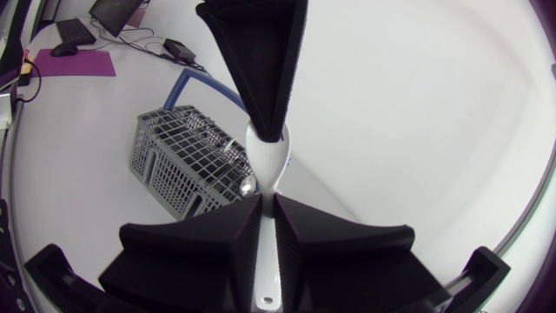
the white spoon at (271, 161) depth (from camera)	10 cm
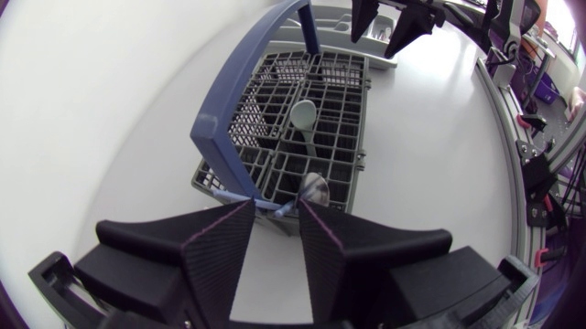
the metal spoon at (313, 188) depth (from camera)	14 cm
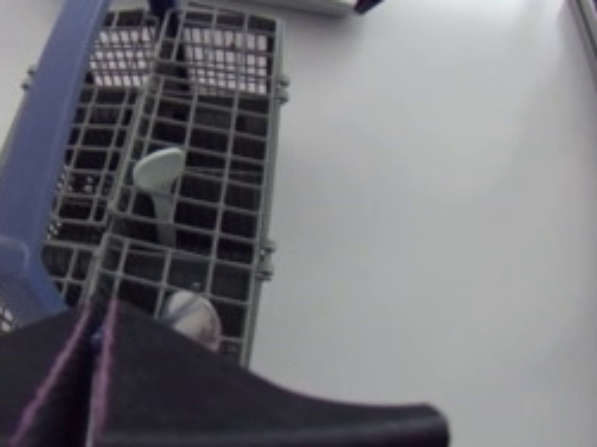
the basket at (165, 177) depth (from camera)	25 cm
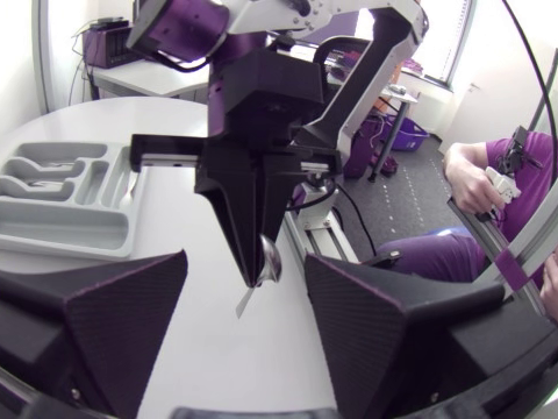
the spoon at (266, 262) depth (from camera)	17 cm
